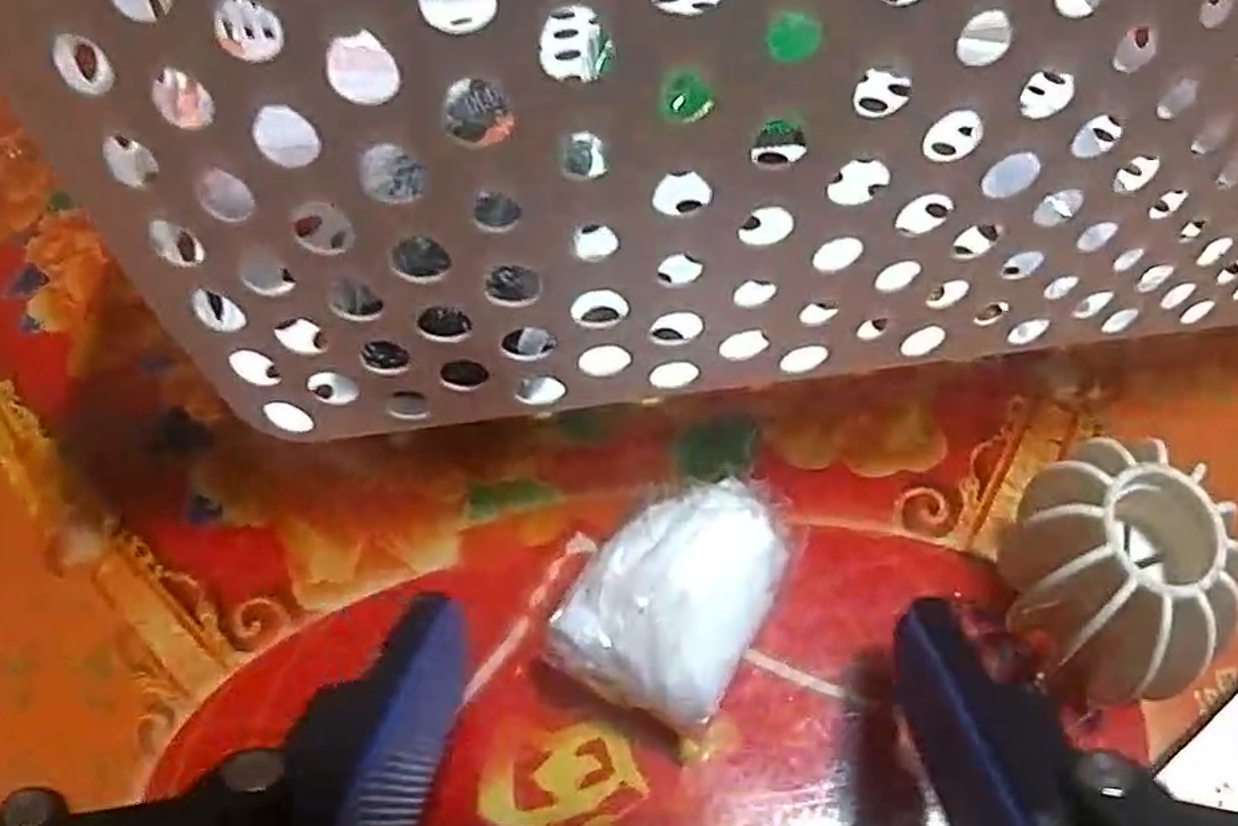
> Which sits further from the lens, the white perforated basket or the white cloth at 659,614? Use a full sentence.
Of the pair the white cloth at 659,614 and the white perforated basket, the one farther out is the white cloth.
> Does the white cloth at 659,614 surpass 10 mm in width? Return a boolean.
true
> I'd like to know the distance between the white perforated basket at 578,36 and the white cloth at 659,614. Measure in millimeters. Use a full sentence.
The white cloth at 659,614 lies at a distance from the white perforated basket at 578,36 of about 75 mm.
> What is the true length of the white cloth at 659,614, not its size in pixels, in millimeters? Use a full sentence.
Judging from the image, the white cloth at 659,614 is about 36 mm long.
